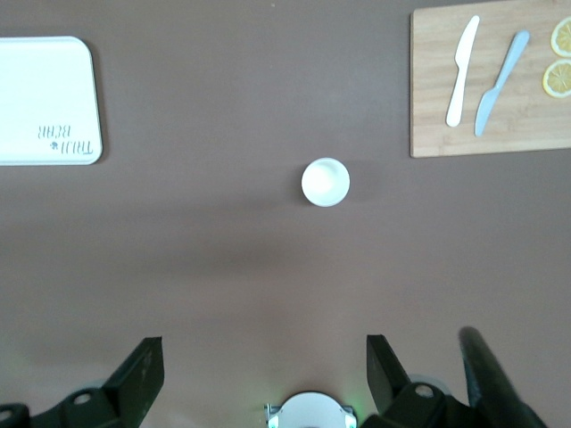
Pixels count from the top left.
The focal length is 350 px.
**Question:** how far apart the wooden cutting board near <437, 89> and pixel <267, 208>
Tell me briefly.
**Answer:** From the wooden cutting board near <437, 89> to pixel <267, 208> it is 36.2 cm.

